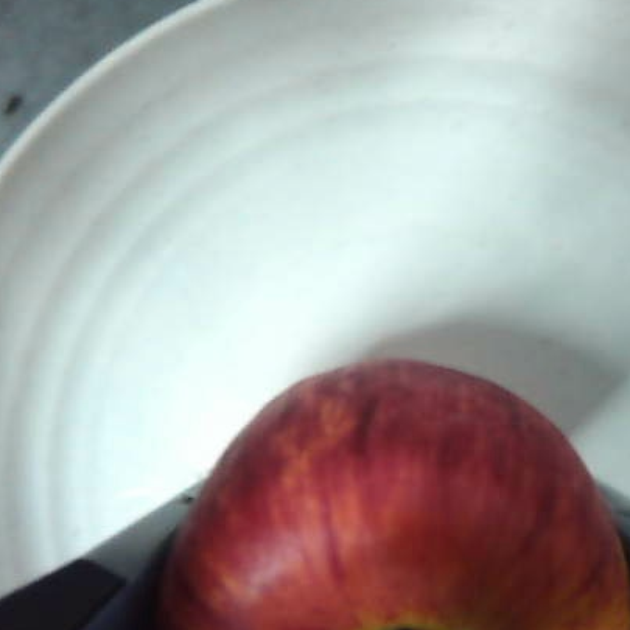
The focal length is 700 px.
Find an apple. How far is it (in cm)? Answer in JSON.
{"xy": [395, 495], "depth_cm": 7.9}
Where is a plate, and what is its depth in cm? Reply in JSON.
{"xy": [579, 198], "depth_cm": 13.7}
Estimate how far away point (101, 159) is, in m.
0.13
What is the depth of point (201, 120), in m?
0.13
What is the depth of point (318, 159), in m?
0.14
